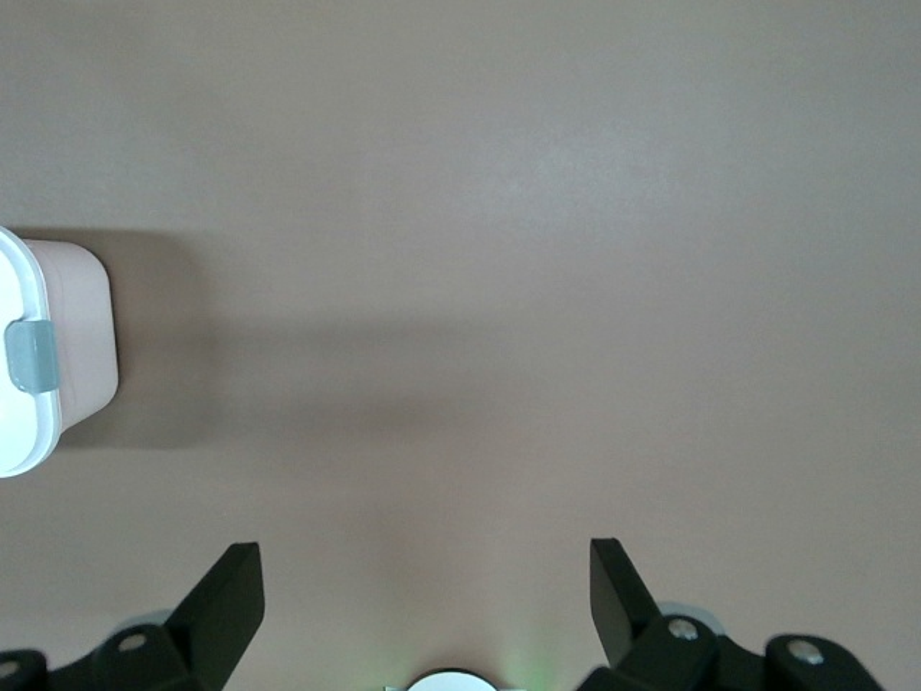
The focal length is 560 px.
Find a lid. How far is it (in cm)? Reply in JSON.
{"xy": [30, 406], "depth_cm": 50.3}
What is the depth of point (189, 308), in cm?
63.5
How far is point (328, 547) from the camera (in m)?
0.69
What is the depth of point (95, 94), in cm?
59.2
